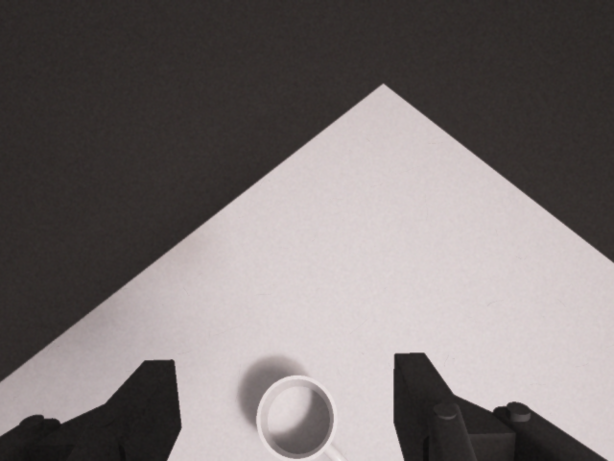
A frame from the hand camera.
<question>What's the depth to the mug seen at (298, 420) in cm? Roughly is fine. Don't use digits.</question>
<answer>forty-five centimetres</answer>
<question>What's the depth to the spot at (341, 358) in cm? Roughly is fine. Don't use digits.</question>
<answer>forty-eight centimetres</answer>
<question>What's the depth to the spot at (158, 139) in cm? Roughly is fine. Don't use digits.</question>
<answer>one hundred seventy-one centimetres</answer>
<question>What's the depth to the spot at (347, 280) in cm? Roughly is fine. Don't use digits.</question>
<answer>fifty-one centimetres</answer>
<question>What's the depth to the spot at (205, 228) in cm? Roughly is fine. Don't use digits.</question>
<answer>fifty-four centimetres</answer>
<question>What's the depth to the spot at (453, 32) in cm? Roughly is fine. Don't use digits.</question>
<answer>one hundred ninety-three centimetres</answer>
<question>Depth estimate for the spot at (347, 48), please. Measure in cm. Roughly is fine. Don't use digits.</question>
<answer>one hundred ninety centimetres</answer>
